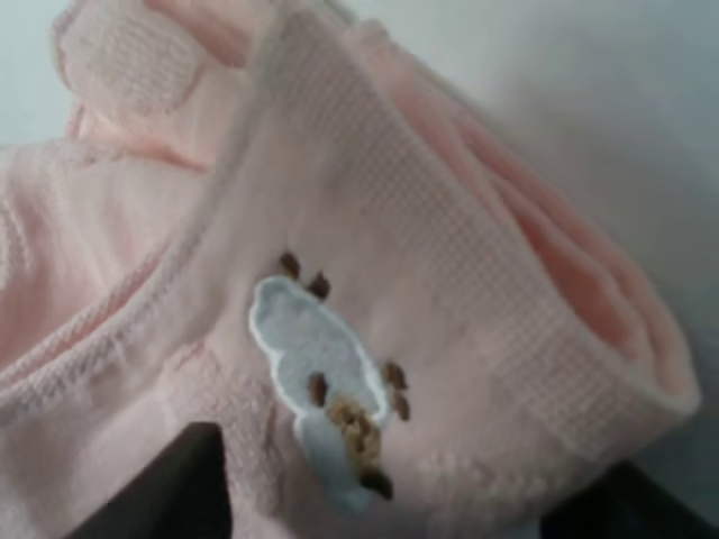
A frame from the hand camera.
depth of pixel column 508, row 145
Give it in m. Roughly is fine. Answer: about 0.11 m
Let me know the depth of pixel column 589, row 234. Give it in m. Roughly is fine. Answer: about 0.10 m
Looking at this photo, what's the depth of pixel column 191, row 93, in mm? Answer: about 144 mm
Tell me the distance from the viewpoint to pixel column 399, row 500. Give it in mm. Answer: about 104 mm
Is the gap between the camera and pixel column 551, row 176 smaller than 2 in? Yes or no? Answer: no
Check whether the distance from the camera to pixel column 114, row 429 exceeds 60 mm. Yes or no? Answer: yes
